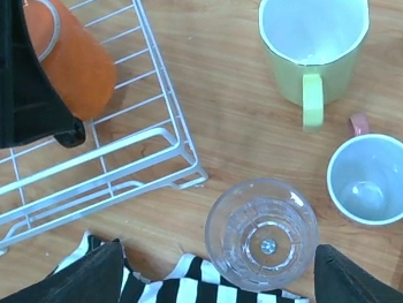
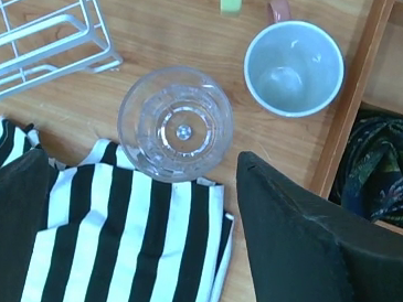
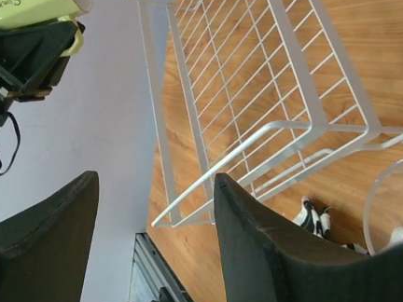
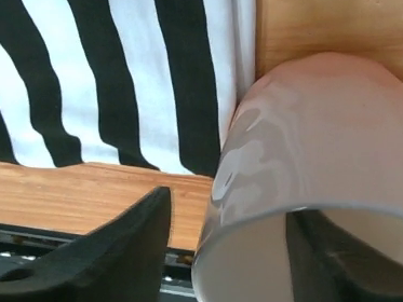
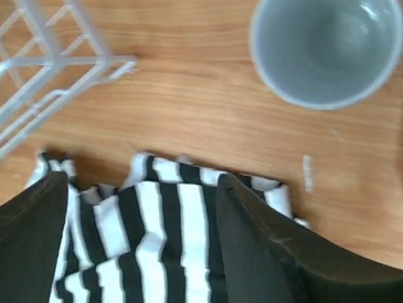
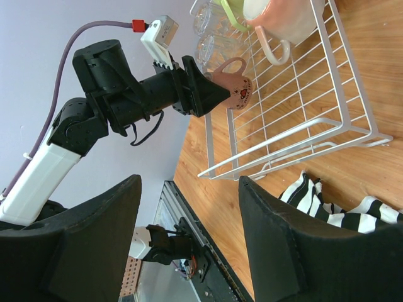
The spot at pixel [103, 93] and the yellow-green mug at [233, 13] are 0.300 m apart.
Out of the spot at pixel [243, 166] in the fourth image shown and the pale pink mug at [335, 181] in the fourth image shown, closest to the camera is the pale pink mug at [335, 181] in the fourth image shown.
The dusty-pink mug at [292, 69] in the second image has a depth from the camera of 0.380 m.
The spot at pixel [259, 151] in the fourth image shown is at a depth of 0.129 m.
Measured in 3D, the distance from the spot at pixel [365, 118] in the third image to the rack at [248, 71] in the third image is 0.259 m.
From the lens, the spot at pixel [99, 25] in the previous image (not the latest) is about 0.347 m away.
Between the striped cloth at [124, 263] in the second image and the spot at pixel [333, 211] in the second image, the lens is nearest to the spot at pixel [333, 211] in the second image.
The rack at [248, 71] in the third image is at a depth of 0.510 m.
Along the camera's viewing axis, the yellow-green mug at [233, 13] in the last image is 0.469 m out.
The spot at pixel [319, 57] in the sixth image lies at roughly 0.407 m from the camera.
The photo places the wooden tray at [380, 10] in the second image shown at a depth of 0.348 m.
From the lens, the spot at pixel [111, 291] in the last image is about 0.098 m away.
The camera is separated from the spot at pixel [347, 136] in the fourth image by 0.119 m.
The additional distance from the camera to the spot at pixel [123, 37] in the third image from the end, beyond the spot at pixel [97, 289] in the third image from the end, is 0.096 m.
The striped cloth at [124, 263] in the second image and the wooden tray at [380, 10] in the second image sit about 0.304 m from each other.
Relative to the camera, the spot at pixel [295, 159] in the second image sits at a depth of 0.391 m.
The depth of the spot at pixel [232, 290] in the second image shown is 0.392 m.
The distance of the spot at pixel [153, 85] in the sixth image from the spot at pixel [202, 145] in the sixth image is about 0.359 m.
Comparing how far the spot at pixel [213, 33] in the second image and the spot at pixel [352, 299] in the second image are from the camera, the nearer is the spot at pixel [352, 299] in the second image.
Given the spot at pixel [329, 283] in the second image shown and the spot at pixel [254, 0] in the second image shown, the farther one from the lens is the spot at pixel [254, 0] in the second image shown.
